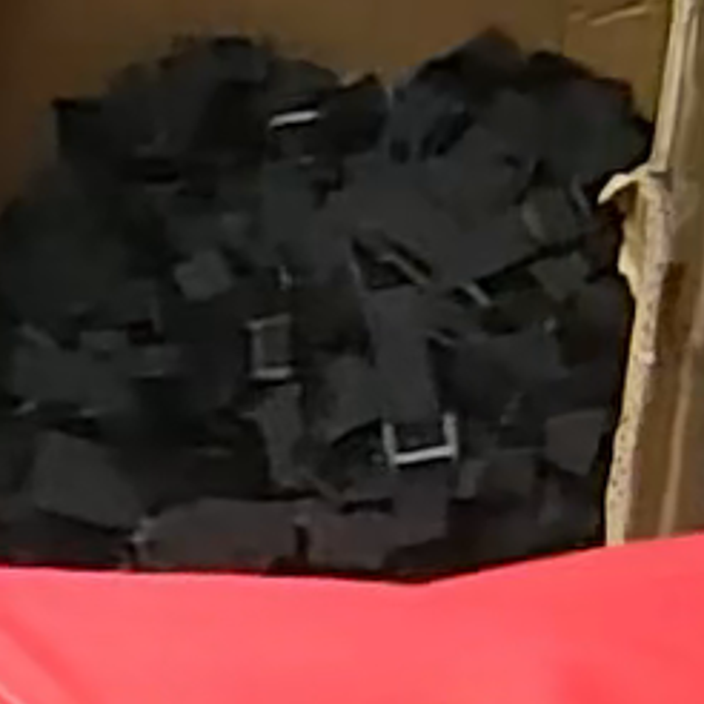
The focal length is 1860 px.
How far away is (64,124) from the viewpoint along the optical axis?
105.8 cm

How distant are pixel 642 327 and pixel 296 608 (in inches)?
11.11

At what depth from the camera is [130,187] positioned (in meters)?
1.04

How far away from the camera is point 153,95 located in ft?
3.50

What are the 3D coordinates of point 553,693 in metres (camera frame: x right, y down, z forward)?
(0.042, 0.071, 0.381)

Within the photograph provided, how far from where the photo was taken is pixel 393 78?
1.09 m

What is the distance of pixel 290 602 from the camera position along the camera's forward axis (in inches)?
15.75

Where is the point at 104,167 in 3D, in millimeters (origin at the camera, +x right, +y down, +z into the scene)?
(-136, -102, 1051)

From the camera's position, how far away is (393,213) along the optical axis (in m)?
0.92

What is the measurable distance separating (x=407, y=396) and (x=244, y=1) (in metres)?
0.33

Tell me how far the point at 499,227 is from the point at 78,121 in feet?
0.96

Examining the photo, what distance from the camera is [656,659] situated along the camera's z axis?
391 mm

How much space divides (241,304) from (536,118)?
0.30 meters

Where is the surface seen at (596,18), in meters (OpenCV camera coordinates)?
(0.132, -0.180, 1.006)

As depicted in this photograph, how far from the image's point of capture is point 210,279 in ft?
2.90

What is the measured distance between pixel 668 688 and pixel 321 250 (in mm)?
532

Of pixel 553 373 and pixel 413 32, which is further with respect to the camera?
pixel 413 32

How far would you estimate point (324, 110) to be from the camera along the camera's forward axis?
1.06m

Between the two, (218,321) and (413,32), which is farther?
(413,32)

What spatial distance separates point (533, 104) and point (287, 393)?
12.31 inches
